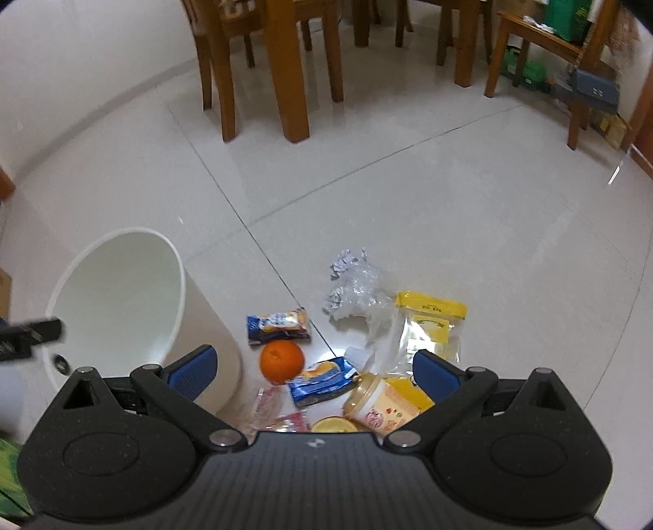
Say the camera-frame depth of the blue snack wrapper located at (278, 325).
51 centimeters.
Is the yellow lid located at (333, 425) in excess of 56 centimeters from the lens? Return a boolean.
False
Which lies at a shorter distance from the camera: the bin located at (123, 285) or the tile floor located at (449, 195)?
The bin.
